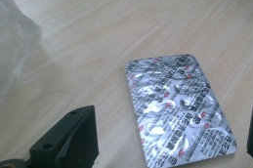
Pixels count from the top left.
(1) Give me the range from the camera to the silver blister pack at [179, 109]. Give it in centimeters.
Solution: The silver blister pack at [179, 109] sits about 14.0cm away.
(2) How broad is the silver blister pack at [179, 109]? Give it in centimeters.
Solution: About 5.6cm.
